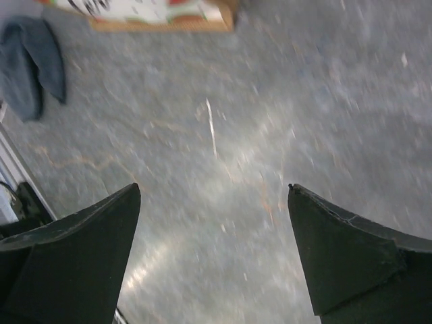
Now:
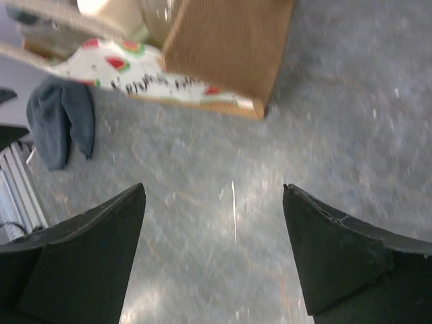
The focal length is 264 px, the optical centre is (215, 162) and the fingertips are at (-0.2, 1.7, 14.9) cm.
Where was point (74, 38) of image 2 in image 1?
out of view
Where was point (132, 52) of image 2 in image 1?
out of view
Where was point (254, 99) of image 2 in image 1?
[220, 6]
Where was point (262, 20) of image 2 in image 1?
out of view
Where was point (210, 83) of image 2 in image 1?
out of view
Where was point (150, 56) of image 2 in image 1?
out of view
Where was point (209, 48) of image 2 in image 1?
out of view
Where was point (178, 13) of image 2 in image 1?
out of view
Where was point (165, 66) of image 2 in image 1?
out of view
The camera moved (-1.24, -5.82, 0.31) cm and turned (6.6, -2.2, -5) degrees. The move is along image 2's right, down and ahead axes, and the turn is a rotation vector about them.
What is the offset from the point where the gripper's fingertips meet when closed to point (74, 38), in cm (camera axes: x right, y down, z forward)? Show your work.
Same point in image 1: out of view, so can't triangulate
Depth ≈ 22.9 cm
Right of the camera ≈ -12.4 cm
Down from the camera ≈ -11.0 cm
From the fingertips = (right, down, depth) − fingertips = (-12.4, -11.0, 22.9) − (-0.2, 1.7, 14.9) = (-12.2, -12.7, 8.0) cm
Between the fingers? no
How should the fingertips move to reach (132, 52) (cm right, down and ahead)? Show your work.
Same point in image 1: out of view, so can't triangulate
Depth ≈ 19.6 cm
Right of the camera = (x − centre x) × depth ÷ focal length = (132 − 215) × 19.6 ÷ 264 = -6.2 cm
Down from the camera = (y − centre y) × depth ÷ focal length = (52 − 162) × 19.6 ÷ 264 = -8.2 cm
From the fingertips = (right, down, depth) − fingertips = (-6.2, -8.2, 19.6) − (-0.2, 1.7, 14.9) = (-6.0, -9.9, 4.7) cm
Between the fingers? no
